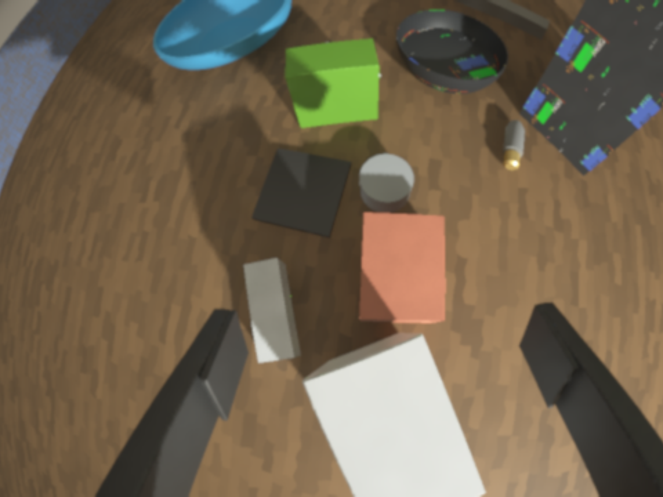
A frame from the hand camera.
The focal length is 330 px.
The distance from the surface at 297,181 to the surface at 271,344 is 11.6 cm.
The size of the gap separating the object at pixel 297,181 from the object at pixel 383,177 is 1.1 cm.
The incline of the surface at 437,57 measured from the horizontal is 0°.
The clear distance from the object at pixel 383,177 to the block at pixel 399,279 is 1.5 cm.
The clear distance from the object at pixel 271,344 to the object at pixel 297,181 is 2.5 cm.
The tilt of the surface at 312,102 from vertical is 0°.
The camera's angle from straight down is 16°.
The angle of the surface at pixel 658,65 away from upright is 0°.
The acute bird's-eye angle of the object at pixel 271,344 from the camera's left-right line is 80°.
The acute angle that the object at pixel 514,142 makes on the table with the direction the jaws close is 71°.
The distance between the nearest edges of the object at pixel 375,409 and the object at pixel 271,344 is 1.9 cm.
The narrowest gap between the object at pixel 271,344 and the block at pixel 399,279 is 4.3 cm.
